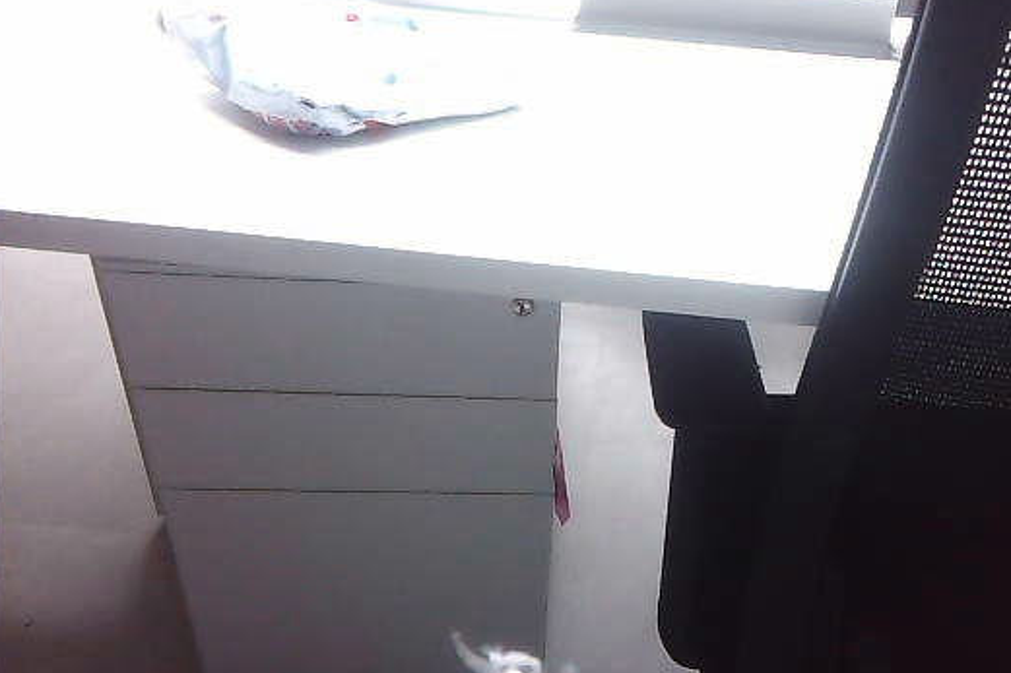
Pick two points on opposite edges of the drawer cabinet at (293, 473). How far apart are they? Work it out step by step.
Real size ≈ 39.8 cm
Endpoints: (150, 470), (552, 480)
Size in the image = √((552 − 150)² + (480 − 470)²) = 402 px
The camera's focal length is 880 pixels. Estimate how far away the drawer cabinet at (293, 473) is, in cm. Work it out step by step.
Distance = focal length × real size / size in the image = 880 × 39.8 / 402 = 87.1 cm
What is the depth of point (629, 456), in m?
1.44
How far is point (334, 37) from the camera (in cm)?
71.1
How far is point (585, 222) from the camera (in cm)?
55.6
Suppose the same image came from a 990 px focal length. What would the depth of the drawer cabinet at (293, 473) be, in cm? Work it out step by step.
Distance = focal length × real size / size in the image = 990 × 39.8 / 402 = 98.0 cm
